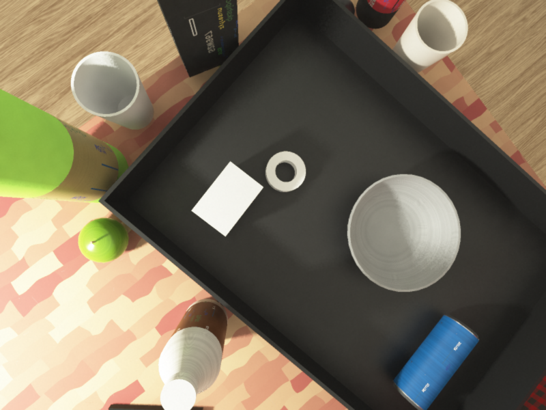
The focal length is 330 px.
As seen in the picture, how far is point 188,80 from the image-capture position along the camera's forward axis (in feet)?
1.600

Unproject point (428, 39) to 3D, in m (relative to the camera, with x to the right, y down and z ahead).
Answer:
(0.224, -0.238, 0.469)

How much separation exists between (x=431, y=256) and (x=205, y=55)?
0.434 meters

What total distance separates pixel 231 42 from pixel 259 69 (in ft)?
0.213

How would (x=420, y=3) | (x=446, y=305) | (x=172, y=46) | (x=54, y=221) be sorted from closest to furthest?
(x=54, y=221) < (x=446, y=305) < (x=172, y=46) < (x=420, y=3)

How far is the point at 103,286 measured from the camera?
47.0 centimetres

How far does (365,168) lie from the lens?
1.655ft

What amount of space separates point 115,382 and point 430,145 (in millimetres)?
590

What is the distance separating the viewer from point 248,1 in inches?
51.63

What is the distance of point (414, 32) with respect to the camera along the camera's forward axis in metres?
0.406

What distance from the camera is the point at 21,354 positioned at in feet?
1.502

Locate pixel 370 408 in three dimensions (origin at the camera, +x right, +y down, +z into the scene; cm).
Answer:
(14.7, 30.7, 49.0)

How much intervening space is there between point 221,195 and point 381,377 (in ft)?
1.213

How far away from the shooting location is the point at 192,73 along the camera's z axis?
0.478 metres

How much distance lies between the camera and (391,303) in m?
0.502

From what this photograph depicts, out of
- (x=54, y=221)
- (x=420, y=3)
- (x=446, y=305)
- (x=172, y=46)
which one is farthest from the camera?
(x=420, y=3)

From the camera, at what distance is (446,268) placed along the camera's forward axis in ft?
1.502

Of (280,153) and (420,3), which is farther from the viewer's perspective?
(420,3)

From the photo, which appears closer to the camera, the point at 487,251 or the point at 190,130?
the point at 190,130

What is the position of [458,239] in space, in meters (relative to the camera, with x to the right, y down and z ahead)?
(0.262, 0.049, 0.460)

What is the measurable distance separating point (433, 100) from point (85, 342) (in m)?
0.599

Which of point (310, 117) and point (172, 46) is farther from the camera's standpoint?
point (172, 46)

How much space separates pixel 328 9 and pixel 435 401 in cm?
60.3
